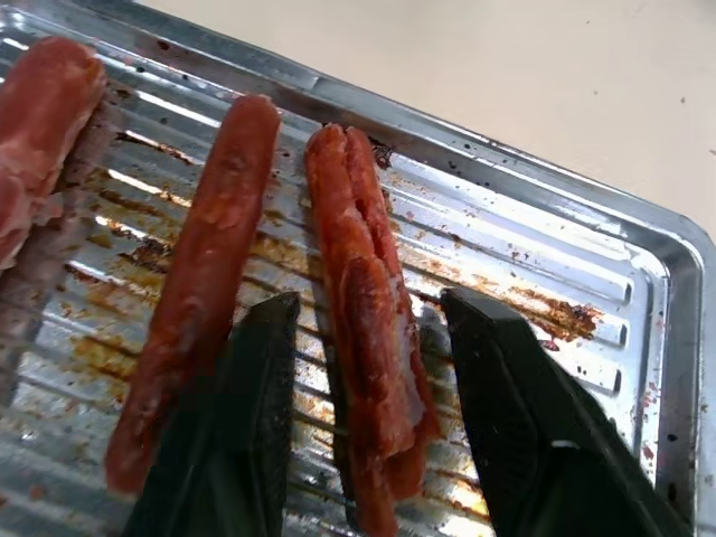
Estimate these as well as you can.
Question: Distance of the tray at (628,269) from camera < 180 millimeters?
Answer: yes

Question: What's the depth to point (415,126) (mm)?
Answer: roughly 128 millimeters

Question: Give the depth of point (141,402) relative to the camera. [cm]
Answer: roughly 8.4 centimeters

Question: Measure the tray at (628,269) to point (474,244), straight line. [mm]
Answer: roughly 45 millimeters

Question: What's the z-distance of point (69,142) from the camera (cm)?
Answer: roughly 10.5 centimeters

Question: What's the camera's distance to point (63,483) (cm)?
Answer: roughly 8.9 centimeters

